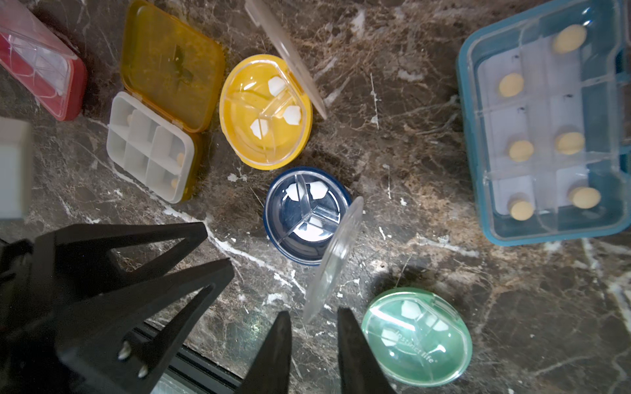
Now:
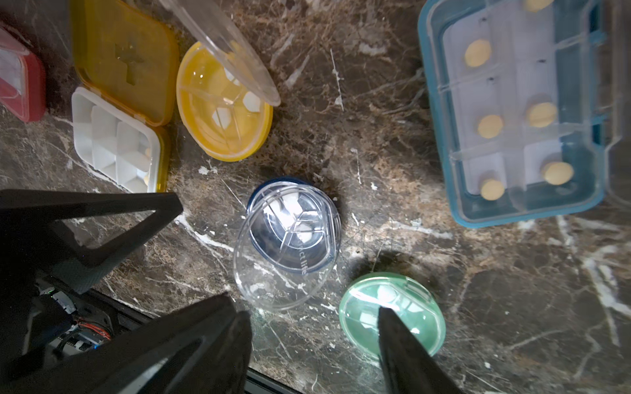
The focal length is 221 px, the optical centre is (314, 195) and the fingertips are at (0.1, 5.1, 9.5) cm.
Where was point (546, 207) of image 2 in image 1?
[575, 229]
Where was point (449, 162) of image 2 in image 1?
[482, 181]
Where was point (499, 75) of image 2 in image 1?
[530, 105]
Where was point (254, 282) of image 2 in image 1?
[273, 292]
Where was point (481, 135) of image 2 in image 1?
[512, 158]
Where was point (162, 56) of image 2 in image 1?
[206, 69]
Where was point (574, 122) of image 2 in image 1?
[601, 151]
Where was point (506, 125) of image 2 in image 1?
[536, 151]
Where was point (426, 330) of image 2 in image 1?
[452, 349]
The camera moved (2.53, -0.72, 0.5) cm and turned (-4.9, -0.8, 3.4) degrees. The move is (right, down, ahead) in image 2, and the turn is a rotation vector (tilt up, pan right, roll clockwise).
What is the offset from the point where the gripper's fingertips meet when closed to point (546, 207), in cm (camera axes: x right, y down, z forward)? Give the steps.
Match in image 1: (575, 229)
Lens distortion: small
Corrected for the turn = (575, 229) rotated by (4.9, 0.8, -3.4) degrees = (582, 195)
Shift in x = 582 - 546 = 36 px
Pixels from centre = 582 - 314 = 268 px
Depth = (focal length × move right - pixels from centre × move ahead) / shift = (221 × 2.53 - 268 × 0.5) / 36 = (559.13 - 134) / 36 = 425.13 / 36 = 11.8 cm
Right of the camera = (x - centre x) × depth / focal length = (546 - 314) × 11.8 / 221 = 12.4 cm
Down from the camera = (y - centre y) × depth / focal length = (207 - 195) × 11.8 / 221 = 0.6 cm
From the fingertips = (right, down, depth) - fingertips = (12.4, 0.6, 11.8) - (0.1, 5.1, 9.5) = (12.3, -4.5, 2.3) cm
Between the fingers? no
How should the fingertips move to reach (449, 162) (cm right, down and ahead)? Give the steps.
Match in image 1: (482, 181)
Lens distortion: small
Corrected for the turn = (482, 181) rotated by (4.9, 0.8, -3.4) degrees = (487, 151)
Shift in x = 487 - 449 = 38 px
Pixels from centre = 487 - 314 = 173 px
Depth = (focal length × move right - pixels from centre × move ahead) / shift = (221 × 2.53 - 173 × 0.5) / 38 = (559.13 - 86.5) / 38 = 472.63 / 38 = 12.4 cm
Right of the camera ≈ 7.6 cm
Down from the camera ≈ -1.7 cm
From the fingertips = (right, down, depth) - fingertips = (7.6, -1.7, 12.4) - (0.1, 5.1, 9.5) = (7.5, -6.8, 2.9) cm
Between the fingers? no
